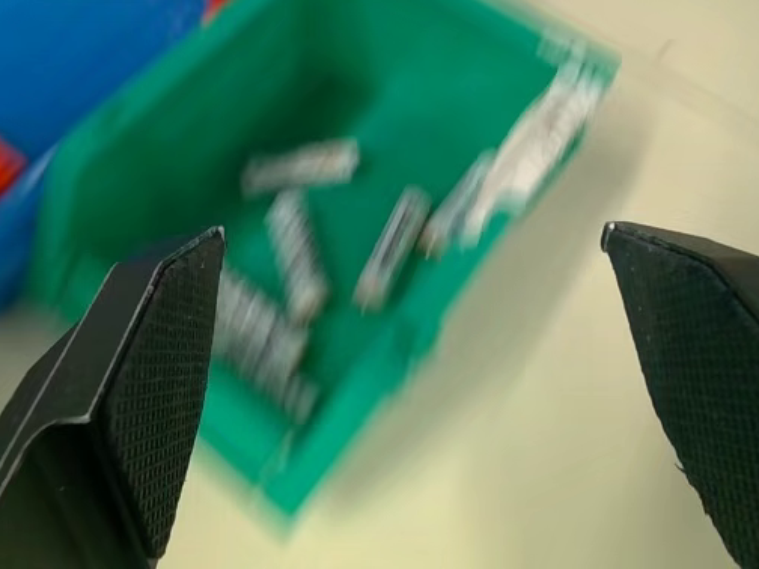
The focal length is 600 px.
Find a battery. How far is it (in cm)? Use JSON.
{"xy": [411, 211], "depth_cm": 23.7}
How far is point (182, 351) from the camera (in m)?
0.078
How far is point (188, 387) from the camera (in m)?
0.079
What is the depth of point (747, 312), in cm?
6.7
